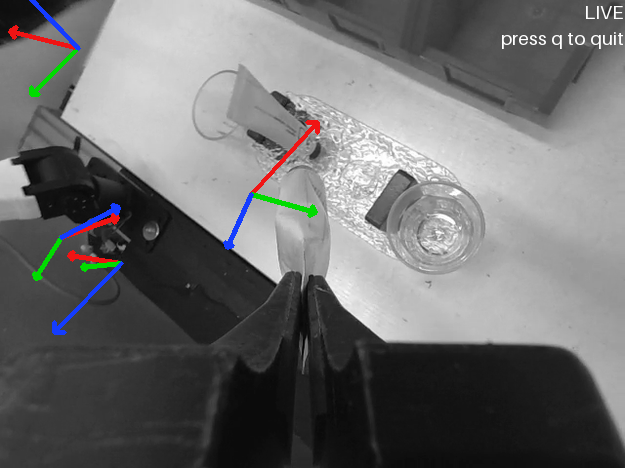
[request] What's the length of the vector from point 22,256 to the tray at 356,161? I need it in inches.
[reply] 25.1 inches
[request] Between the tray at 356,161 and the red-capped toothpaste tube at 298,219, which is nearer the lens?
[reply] the red-capped toothpaste tube
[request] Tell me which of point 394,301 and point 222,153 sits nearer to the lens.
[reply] point 394,301
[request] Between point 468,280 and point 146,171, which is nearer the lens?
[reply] point 468,280
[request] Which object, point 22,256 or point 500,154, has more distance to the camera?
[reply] point 22,256
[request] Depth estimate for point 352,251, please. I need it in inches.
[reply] 18.2 inches
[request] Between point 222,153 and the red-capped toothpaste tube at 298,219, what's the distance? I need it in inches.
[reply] 16.2 inches
